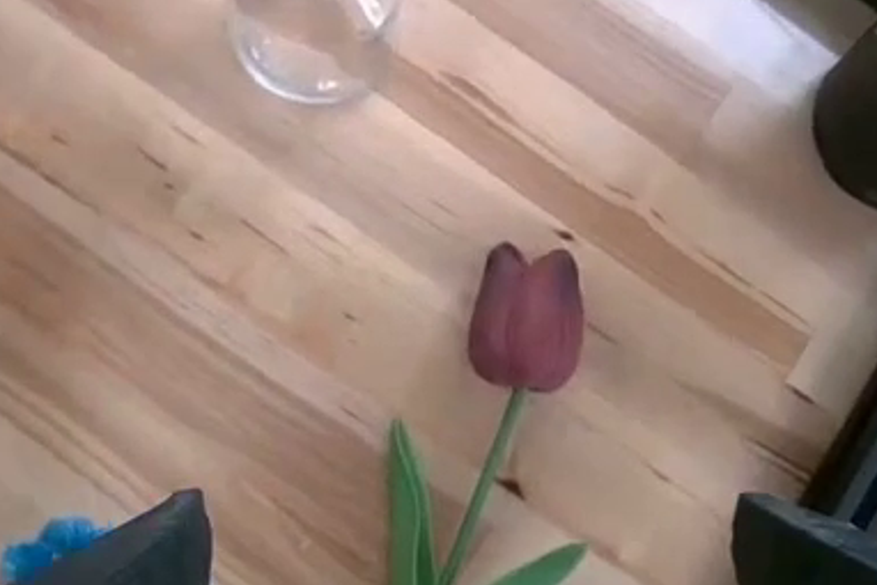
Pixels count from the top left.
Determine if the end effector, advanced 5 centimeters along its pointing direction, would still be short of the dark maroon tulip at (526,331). Yes
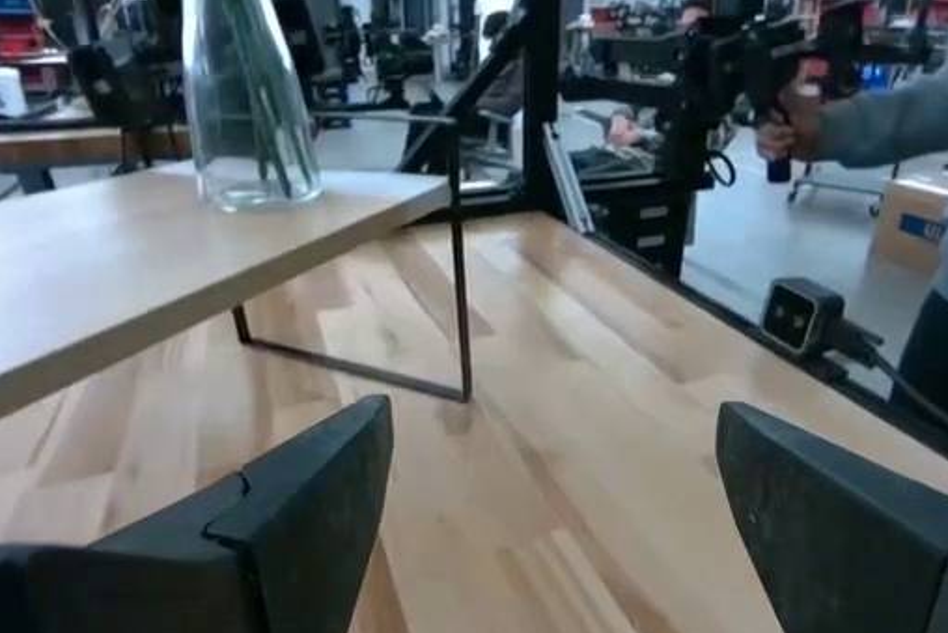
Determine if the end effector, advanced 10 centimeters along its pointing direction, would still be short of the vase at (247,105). Yes
